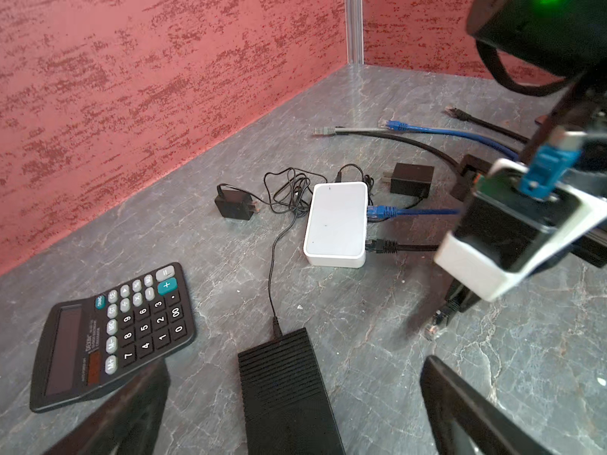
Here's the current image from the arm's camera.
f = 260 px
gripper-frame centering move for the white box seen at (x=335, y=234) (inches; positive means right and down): 2.1, 2.1
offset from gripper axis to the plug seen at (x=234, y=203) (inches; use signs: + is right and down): -3.2, 2.0
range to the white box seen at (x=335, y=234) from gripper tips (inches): 8.4
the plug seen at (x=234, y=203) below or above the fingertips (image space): above
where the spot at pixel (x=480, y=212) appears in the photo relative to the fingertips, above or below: above
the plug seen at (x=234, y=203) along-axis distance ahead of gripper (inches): 11.3
